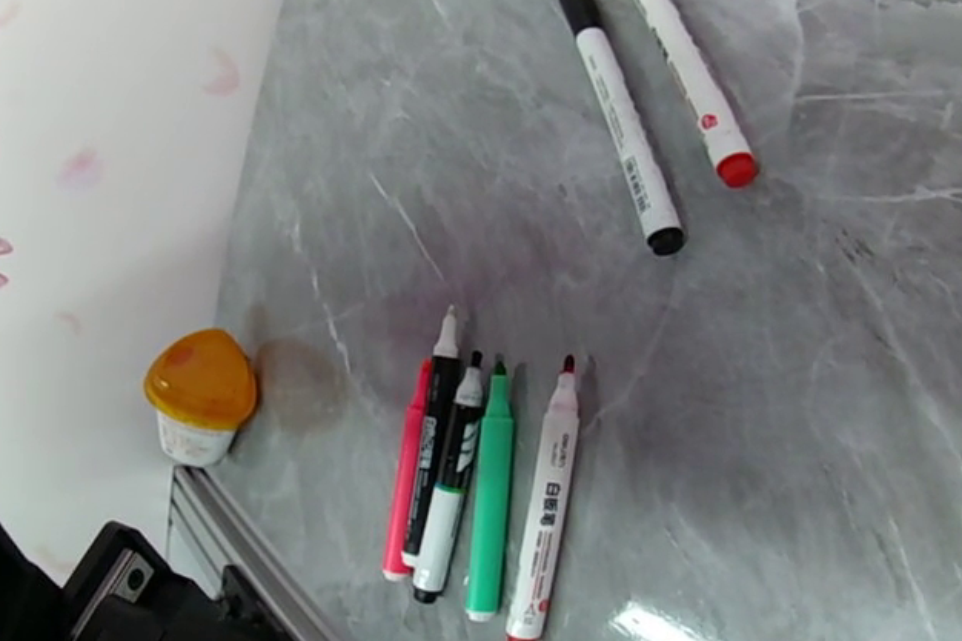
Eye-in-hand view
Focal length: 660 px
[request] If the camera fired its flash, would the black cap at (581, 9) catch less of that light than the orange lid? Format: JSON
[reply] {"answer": "no"}
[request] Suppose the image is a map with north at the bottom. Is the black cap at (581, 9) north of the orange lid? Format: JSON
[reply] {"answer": "no"}
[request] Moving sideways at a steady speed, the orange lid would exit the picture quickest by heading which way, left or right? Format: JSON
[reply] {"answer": "left"}
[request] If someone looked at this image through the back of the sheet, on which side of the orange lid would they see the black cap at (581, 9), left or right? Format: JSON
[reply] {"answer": "left"}
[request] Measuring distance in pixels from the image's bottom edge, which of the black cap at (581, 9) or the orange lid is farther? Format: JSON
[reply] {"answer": "the black cap"}
